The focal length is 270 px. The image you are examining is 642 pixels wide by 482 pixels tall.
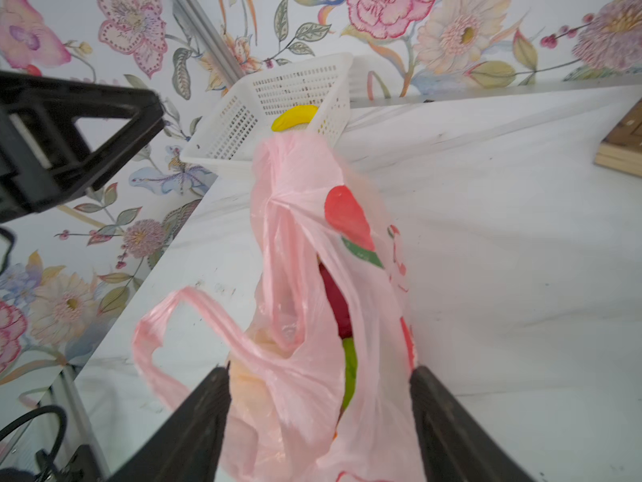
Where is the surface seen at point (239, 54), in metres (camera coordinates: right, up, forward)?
(-0.204, 0.436, 0.658)

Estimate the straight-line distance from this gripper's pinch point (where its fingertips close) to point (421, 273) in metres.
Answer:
0.266

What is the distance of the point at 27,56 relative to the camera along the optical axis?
44.3cm

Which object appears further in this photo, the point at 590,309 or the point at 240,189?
the point at 240,189

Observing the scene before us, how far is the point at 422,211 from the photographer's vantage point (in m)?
0.373

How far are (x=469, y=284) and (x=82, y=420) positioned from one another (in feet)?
2.121

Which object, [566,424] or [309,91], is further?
[309,91]

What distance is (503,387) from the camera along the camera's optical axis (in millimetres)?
250

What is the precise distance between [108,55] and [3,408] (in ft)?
2.209

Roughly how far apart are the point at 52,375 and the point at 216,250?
434mm

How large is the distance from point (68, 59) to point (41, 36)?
0.138 ft

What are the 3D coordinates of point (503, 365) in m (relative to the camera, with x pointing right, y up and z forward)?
(0.170, -0.108, 0.257)

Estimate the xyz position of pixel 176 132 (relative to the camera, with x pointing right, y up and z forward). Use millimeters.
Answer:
(-357, 251, 651)

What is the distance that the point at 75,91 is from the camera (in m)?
0.144

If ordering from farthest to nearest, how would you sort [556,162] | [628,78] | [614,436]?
[628,78]
[556,162]
[614,436]

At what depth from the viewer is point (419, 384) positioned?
0.089 metres

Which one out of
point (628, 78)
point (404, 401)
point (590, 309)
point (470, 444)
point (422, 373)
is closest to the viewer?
point (470, 444)

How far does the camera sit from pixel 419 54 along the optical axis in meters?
0.465

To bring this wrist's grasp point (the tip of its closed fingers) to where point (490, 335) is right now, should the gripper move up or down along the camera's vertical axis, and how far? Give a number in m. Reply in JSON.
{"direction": "down", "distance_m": 0.039}

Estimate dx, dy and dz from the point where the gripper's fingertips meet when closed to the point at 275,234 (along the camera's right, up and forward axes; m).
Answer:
(-0.033, 0.052, 0.101)

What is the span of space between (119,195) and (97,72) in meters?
0.230

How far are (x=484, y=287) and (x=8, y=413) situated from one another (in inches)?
33.88

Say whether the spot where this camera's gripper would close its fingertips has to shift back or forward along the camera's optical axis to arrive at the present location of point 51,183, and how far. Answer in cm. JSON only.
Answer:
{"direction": "forward", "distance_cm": 4.1}

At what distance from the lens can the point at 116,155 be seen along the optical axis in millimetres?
157

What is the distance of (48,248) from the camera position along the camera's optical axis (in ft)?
1.706

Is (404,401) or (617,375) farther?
(617,375)

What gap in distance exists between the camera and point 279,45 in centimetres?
58.0
